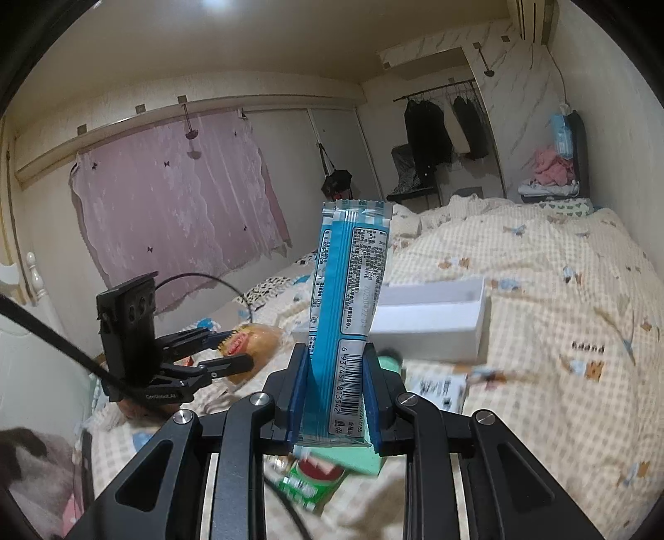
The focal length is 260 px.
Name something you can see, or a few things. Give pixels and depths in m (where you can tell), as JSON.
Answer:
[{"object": "pink lace curtain", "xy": [174, 200]}, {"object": "white box", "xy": [436, 324]}, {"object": "blue wrapper", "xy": [349, 299], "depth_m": 0.122}, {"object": "black bag", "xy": [337, 183], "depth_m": 2.219}]

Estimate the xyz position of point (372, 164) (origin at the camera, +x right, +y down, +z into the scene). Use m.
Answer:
(0.456, -1.433, 2.800)

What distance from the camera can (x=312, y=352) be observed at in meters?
0.115

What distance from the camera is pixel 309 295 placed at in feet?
2.402

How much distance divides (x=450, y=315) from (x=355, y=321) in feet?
1.019

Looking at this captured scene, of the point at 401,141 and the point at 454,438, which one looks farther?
the point at 401,141

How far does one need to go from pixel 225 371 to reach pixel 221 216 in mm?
1617

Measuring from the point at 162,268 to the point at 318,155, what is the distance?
167.7 cm

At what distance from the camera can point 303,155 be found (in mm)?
2074

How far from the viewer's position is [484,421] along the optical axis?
62 mm

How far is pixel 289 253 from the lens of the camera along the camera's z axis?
2.031 meters

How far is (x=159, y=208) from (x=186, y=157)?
1.299ft

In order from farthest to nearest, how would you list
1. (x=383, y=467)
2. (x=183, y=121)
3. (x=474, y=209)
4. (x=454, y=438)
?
(x=183, y=121) > (x=474, y=209) > (x=383, y=467) > (x=454, y=438)

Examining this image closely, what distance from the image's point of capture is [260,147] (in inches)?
69.02

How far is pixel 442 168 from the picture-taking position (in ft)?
7.679

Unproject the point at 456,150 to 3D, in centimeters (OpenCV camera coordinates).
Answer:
(104.9, -115.1, 180.6)

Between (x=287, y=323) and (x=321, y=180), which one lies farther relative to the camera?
(x=321, y=180)

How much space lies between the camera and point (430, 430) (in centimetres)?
6.3
